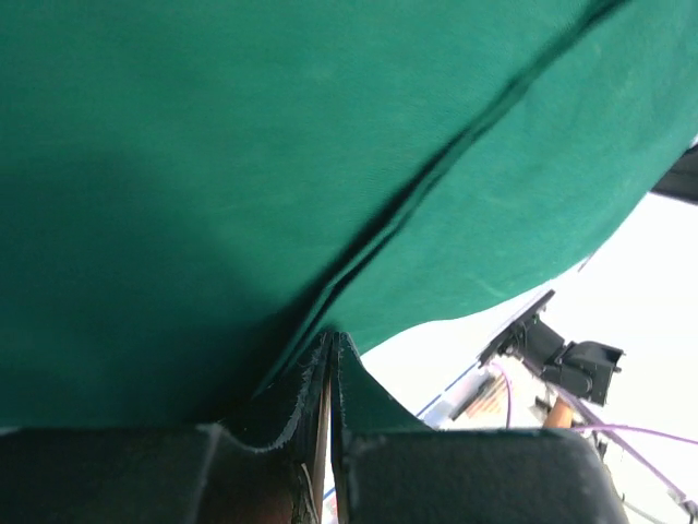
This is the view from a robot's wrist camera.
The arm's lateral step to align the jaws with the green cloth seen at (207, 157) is 1.7 centimeters to the left.
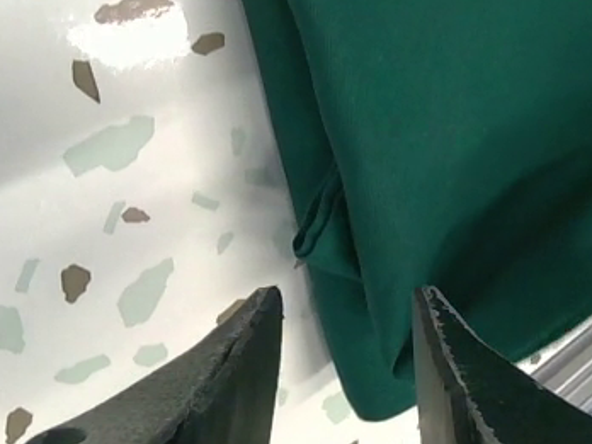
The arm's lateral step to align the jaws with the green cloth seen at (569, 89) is 7.4 centimeters to the right.
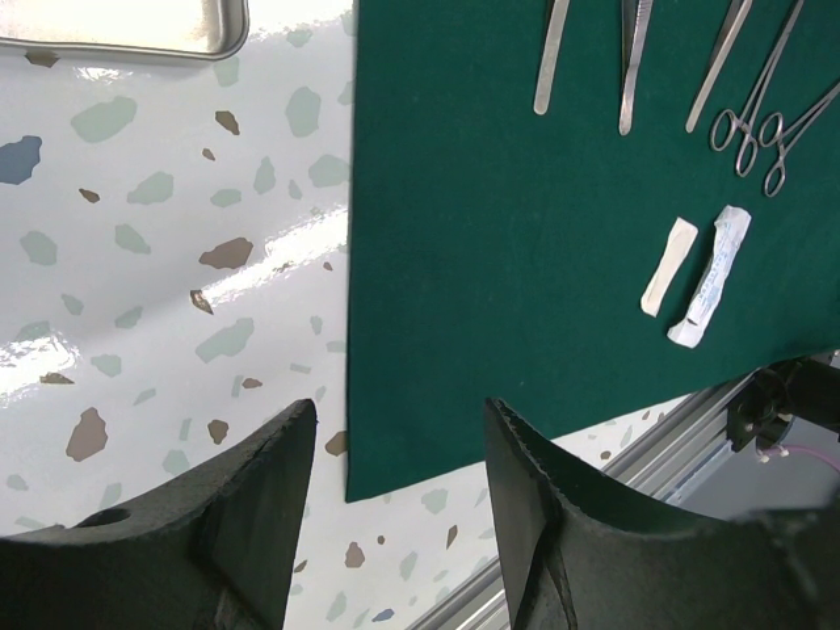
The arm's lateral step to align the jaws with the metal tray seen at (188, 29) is 7.3 centimeters to the left.
